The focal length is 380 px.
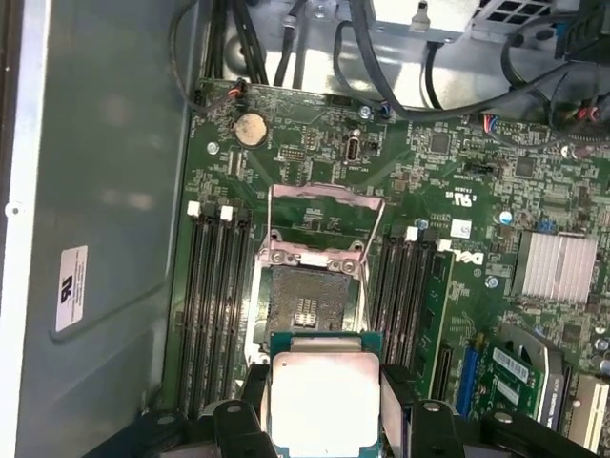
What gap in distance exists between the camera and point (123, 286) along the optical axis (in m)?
0.185

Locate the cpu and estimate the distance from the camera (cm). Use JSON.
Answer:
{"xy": [323, 396], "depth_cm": 14.9}

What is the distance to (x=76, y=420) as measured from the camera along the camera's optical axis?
0.160 m

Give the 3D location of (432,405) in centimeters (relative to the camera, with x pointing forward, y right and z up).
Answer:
(11.0, 3.8, -5.0)

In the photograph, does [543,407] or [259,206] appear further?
[259,206]

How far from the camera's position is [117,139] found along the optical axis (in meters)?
0.159

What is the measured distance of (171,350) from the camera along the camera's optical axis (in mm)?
255

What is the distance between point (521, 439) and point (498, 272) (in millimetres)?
176

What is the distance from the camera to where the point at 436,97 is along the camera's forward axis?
24.7cm

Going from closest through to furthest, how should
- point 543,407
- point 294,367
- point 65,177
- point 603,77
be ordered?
point 65,177 → point 294,367 → point 543,407 → point 603,77

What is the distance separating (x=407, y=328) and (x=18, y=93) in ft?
0.767

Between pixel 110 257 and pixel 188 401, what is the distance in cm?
13.7

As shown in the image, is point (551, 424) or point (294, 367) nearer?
point (294, 367)

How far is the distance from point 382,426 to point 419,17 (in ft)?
0.557

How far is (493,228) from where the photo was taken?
25.1cm

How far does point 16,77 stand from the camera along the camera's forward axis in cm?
9.7

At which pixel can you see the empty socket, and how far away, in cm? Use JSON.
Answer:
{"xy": [310, 303], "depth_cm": 25.0}

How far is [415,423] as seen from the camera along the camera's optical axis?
0.101 meters

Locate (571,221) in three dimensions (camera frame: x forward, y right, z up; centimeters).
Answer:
(25.1, 18.0, 0.9)
